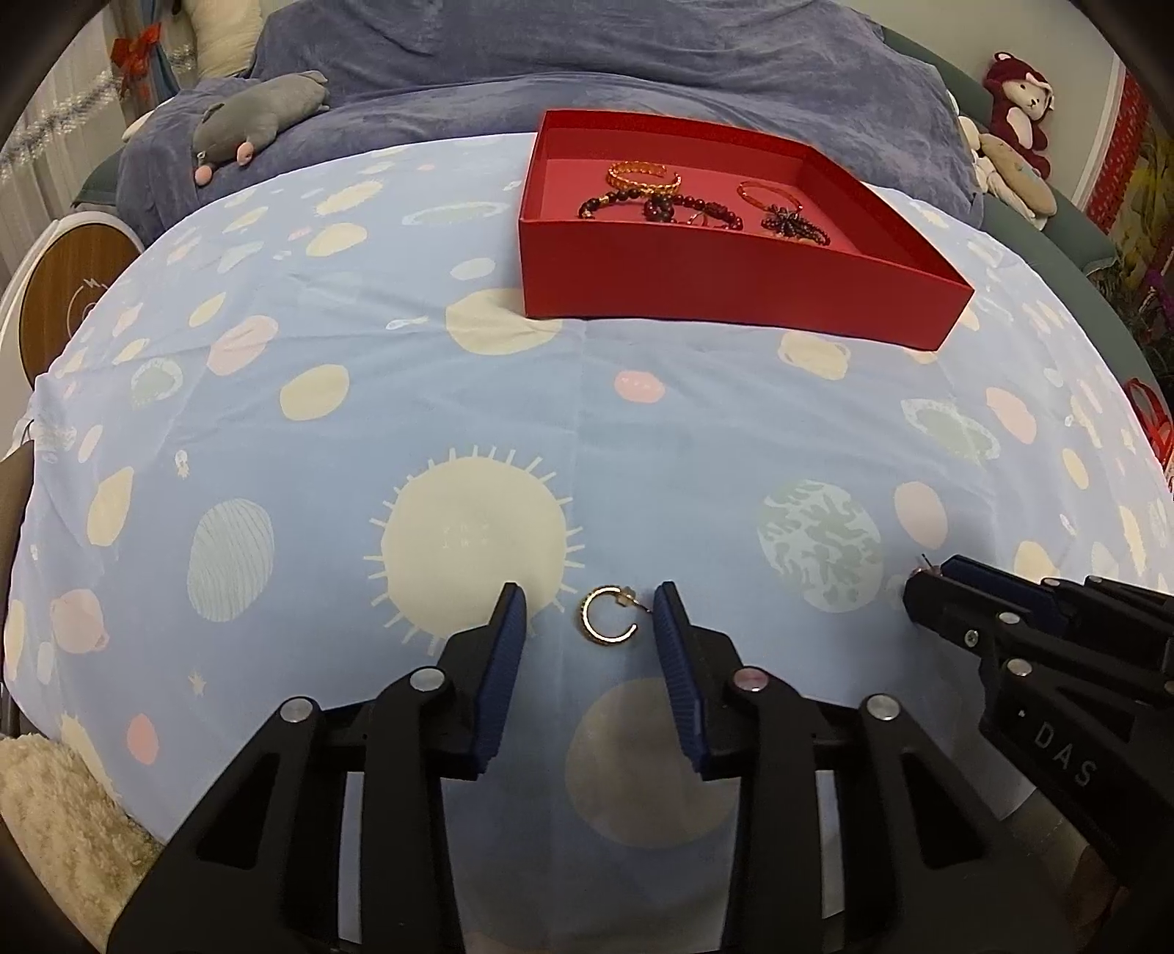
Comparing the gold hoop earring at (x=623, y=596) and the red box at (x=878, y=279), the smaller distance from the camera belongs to the gold hoop earring.
